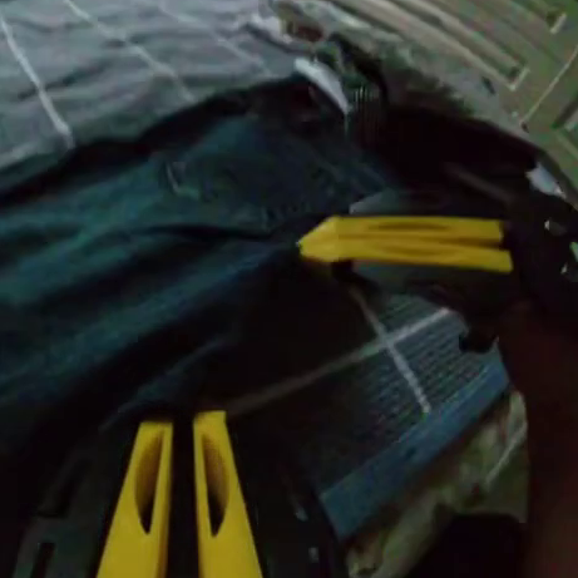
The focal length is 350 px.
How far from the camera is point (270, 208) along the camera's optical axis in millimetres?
486

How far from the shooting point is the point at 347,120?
67.0 centimetres

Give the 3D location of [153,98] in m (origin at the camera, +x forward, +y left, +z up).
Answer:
(0.633, 0.226, 0.387)

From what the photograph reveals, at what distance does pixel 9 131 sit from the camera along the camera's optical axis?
477mm

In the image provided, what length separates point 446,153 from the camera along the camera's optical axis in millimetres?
696

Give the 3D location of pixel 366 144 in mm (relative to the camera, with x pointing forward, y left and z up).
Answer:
(681, -156, 277)

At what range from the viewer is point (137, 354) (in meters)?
0.300

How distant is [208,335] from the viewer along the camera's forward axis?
13.75 inches

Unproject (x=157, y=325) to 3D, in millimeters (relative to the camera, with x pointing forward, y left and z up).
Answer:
(325, 125, -31)

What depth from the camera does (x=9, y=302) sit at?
270mm

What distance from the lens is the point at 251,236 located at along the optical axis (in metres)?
0.447

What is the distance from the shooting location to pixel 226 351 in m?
0.344
